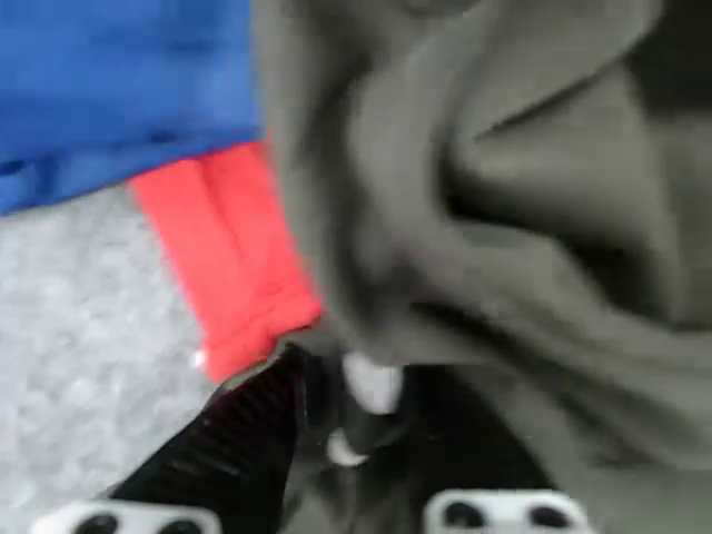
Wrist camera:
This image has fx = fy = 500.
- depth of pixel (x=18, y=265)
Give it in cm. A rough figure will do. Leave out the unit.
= 12
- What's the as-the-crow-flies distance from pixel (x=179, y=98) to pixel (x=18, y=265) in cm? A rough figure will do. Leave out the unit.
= 6
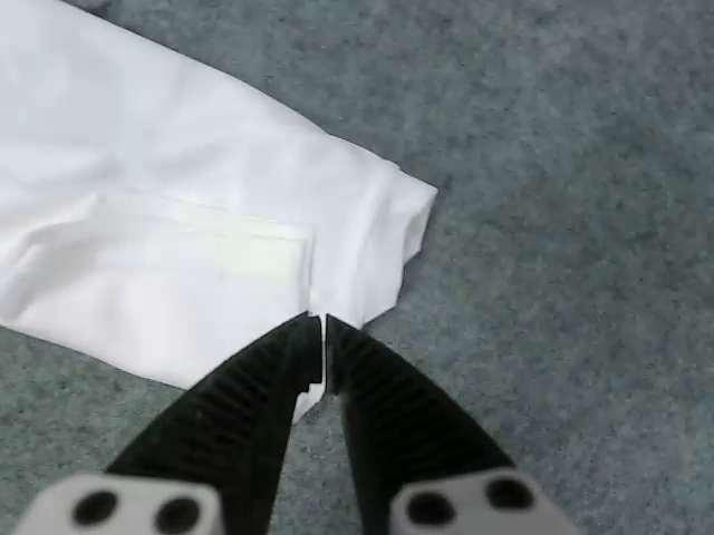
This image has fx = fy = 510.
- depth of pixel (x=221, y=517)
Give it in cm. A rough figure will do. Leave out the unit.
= 7
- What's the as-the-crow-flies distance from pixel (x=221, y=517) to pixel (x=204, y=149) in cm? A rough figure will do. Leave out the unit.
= 17
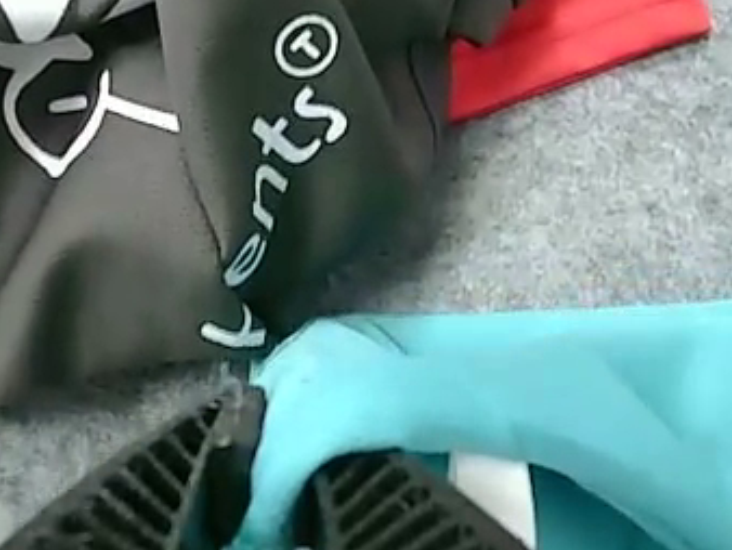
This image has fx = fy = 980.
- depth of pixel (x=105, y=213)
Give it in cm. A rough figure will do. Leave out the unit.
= 18
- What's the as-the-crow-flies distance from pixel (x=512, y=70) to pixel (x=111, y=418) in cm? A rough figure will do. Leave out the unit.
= 14
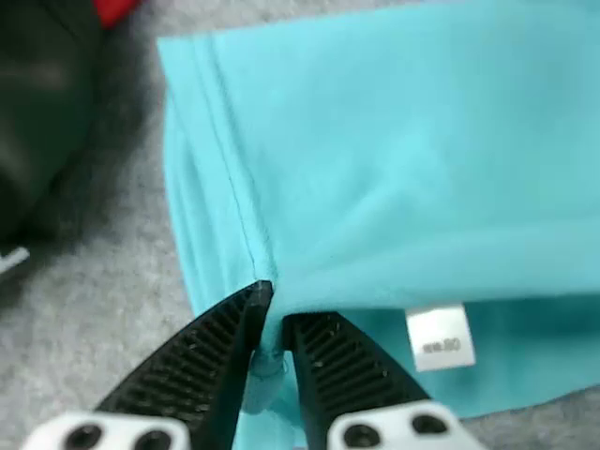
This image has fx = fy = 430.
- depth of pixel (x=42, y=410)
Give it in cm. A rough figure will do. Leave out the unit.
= 16
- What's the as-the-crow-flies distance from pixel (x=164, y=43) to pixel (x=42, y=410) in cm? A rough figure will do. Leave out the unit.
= 14
